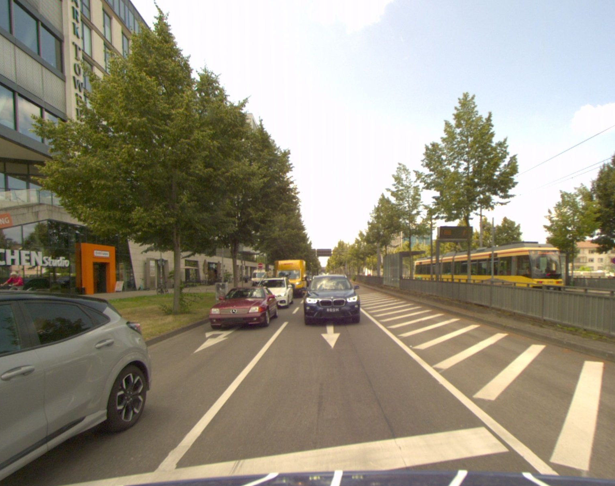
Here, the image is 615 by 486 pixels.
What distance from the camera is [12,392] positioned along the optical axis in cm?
269

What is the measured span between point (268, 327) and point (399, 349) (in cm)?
510

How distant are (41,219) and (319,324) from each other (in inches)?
910

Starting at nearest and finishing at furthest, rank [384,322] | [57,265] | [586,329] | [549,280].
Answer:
1. [586,329]
2. [384,322]
3. [549,280]
4. [57,265]

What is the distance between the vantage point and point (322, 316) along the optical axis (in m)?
11.0

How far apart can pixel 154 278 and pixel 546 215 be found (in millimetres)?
37077

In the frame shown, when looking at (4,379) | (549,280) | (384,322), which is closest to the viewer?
(4,379)

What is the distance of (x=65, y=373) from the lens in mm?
3228

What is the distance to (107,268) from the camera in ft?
109

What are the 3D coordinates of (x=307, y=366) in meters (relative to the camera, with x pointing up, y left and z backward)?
(-2.34, -0.02, -6.73)

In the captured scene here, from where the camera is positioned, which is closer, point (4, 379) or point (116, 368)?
point (4, 379)

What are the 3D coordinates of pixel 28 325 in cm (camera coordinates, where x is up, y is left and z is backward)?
(-69, 228, -317)

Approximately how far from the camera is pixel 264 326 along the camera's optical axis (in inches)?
450

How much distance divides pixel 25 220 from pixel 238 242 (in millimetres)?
13353

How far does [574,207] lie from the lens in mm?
23747

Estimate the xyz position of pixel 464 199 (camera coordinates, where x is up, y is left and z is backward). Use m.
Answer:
(1.64, -6.12, -14.01)

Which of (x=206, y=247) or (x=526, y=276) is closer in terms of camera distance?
(x=526, y=276)

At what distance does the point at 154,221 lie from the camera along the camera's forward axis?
43.0 feet

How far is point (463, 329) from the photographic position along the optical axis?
10.2 metres

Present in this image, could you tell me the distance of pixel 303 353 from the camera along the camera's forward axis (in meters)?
7.97

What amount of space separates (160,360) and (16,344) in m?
5.47

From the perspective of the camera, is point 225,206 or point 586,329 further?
point 225,206

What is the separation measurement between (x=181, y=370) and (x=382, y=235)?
92.5ft
